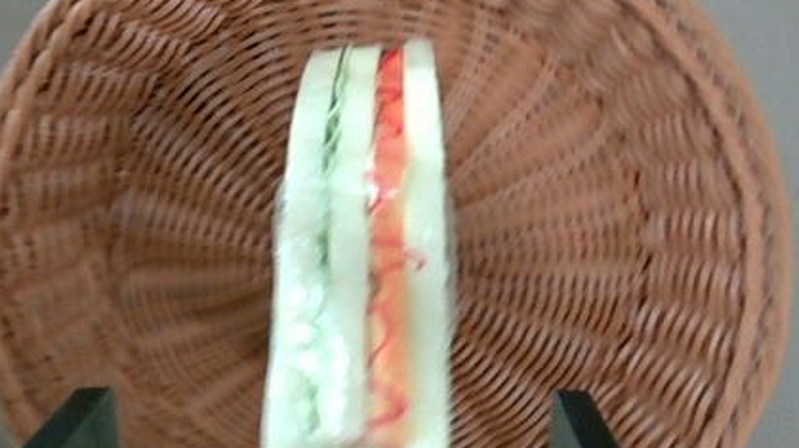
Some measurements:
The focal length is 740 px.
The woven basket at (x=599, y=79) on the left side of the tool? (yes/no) No.
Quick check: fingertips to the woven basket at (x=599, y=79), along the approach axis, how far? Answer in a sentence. The fingertips would draw even with the woven basket at (x=599, y=79) after a forward move of 5.0 inches.
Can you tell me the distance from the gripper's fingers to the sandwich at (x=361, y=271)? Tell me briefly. The sandwich at (x=361, y=271) lies roughly 2.2 inches from the fingertips.
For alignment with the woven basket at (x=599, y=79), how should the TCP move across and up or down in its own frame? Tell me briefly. You'd move 3.6 inches right and 2.5 inches up.
